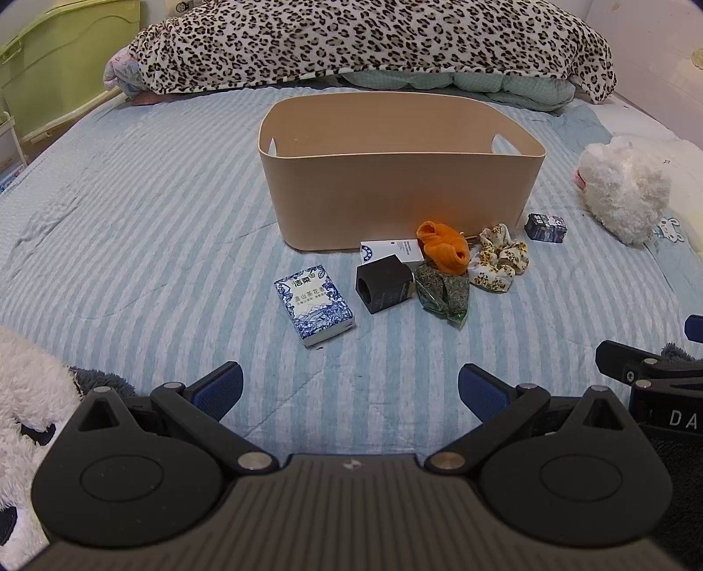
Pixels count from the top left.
[request] If I flick the white fluffy toy sideways toward whichever left-or-right border of the image is closest, does it go right or left?
[reply] right
[request] Relative to the small dark box at [546, 227], is steering to the left a move toward or away from it?
[reply] away from
[request] If a robot planned a grasp for the small dark box at [546, 227] assuming it was the size of the beige bin at [396, 193], would it overestimate or underestimate the object's width?
[reply] overestimate
[request] Would a coin placed midway between the white fluffy toy and the green packet at [444, 297] be on the left of the green packet at [444, 297] in the photo?
[reply] no
